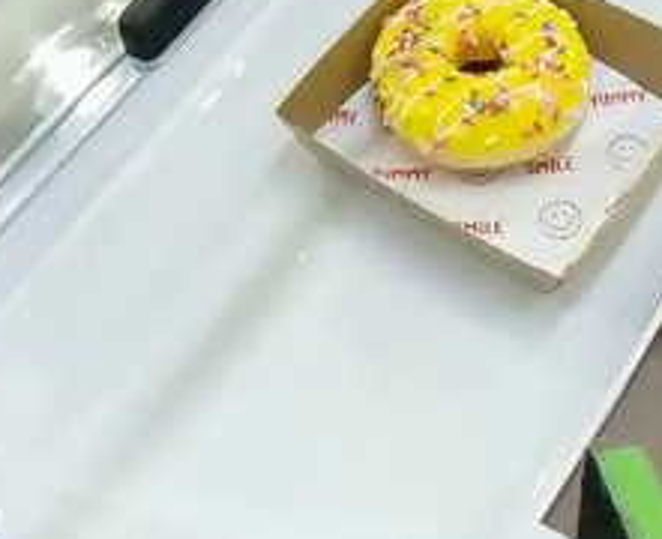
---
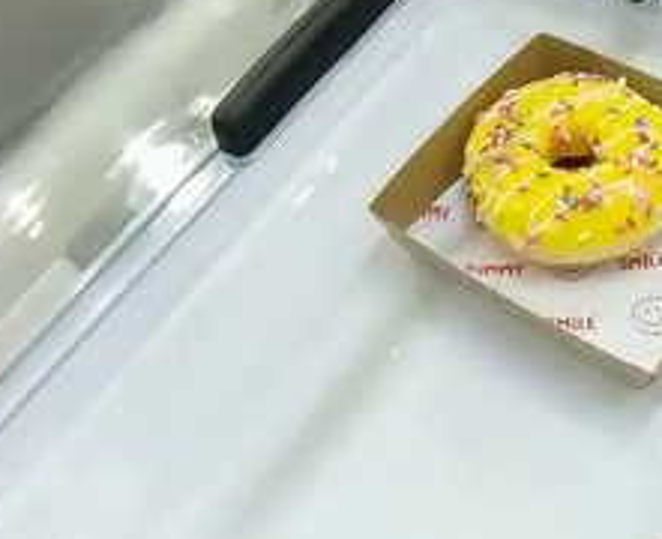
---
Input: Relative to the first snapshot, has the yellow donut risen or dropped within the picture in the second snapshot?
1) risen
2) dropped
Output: 2
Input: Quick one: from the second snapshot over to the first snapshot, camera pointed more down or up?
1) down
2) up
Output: 1
